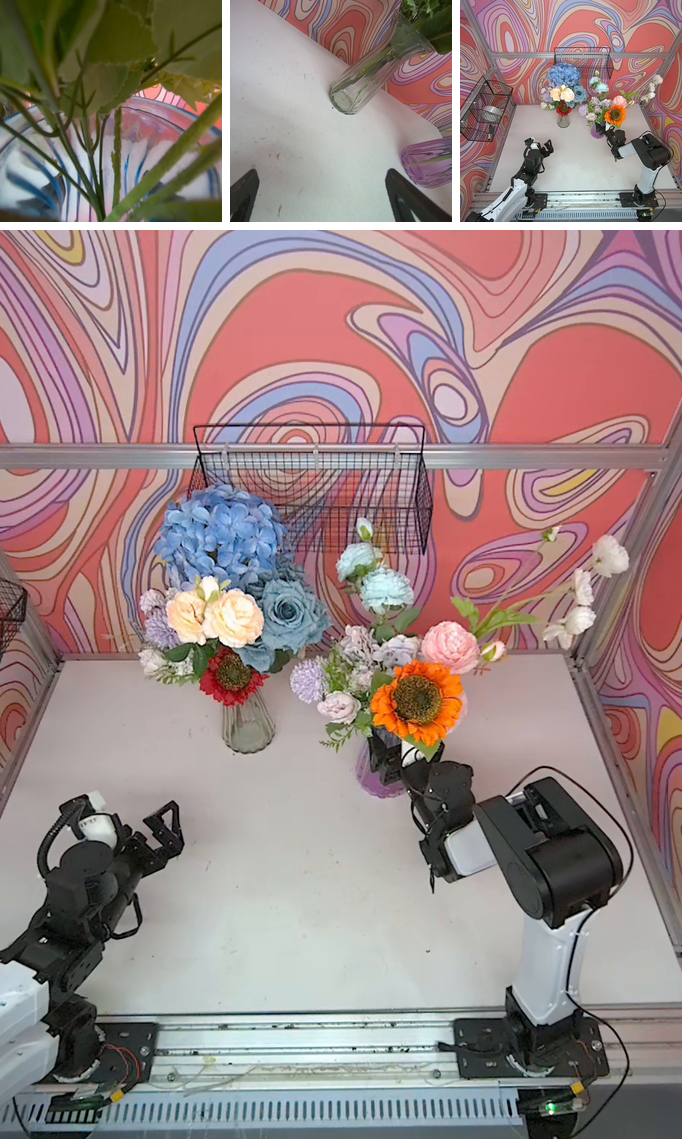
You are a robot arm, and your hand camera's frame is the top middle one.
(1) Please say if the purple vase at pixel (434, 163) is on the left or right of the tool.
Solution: right
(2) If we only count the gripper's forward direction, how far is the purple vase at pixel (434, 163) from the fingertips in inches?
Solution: 6.2 inches
